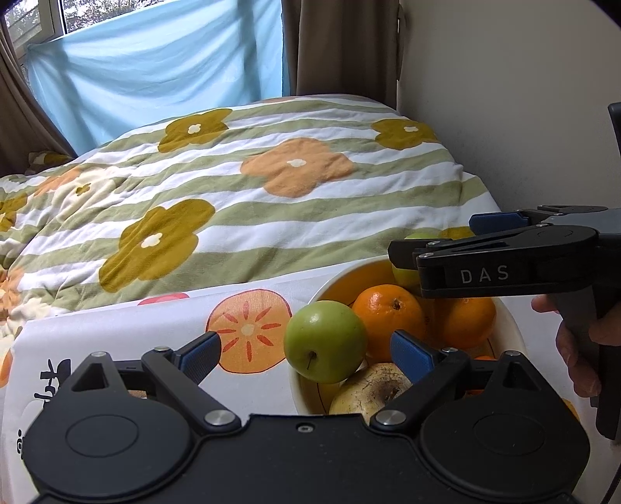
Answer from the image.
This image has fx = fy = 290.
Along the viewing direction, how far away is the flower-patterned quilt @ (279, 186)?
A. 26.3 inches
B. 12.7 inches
A. 26.3 inches
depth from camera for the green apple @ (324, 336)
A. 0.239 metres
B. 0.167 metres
B. 0.167 metres
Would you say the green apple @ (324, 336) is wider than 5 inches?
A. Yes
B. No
B. No
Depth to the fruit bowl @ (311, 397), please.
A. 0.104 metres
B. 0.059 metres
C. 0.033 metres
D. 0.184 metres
D. 0.184 metres
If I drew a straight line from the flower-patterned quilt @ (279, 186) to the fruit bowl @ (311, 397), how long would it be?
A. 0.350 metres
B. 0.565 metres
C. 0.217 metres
B. 0.565 metres
